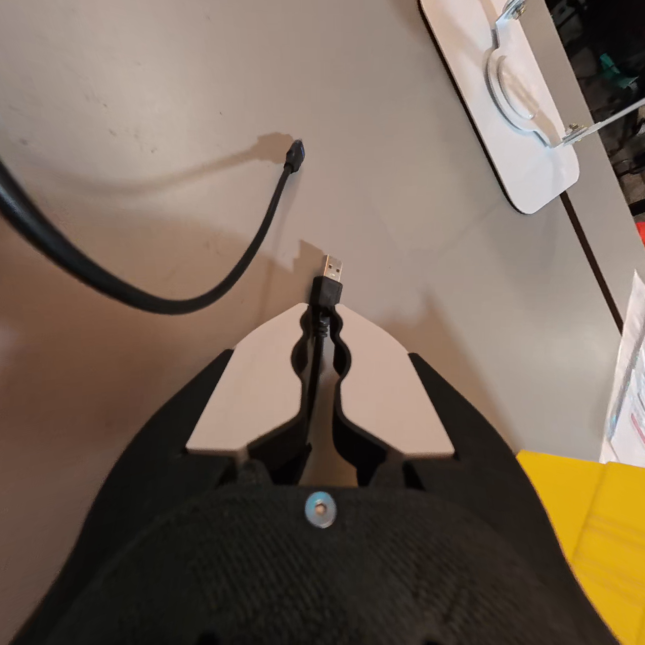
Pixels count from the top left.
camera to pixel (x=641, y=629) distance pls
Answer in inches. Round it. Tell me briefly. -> It's about 4 in away.
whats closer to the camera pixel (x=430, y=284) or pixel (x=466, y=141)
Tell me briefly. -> Pixel (x=430, y=284) is in front.
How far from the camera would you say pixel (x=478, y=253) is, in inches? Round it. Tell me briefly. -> It's roughly 9 in from the lens.
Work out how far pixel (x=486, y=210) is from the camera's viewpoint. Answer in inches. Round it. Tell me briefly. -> The depth is 9 in.
